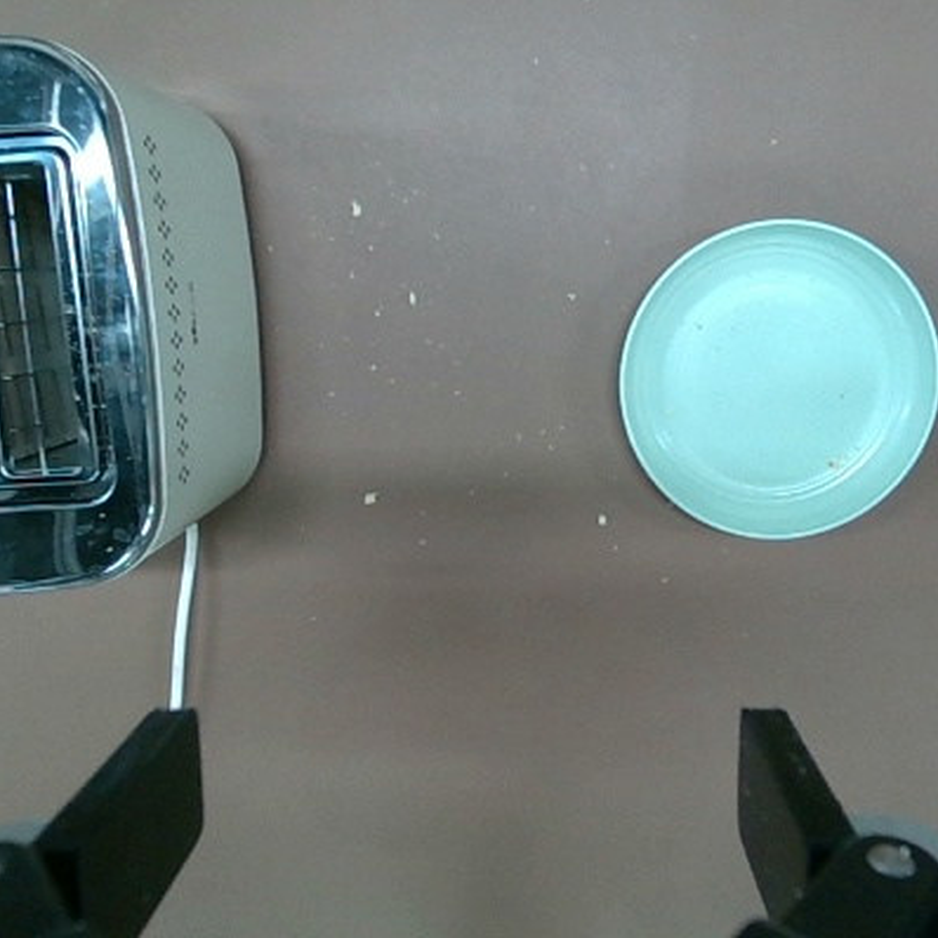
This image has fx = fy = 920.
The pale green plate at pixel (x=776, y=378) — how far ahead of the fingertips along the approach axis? Around 41.3 centimeters forward.
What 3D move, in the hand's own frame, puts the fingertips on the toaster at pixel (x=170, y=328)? Move the gripper 15.9 centimeters left, 6.4 centimeters up and 27.1 centimeters forward.
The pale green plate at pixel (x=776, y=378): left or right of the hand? Right.
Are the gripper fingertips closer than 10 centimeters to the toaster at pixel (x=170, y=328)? No
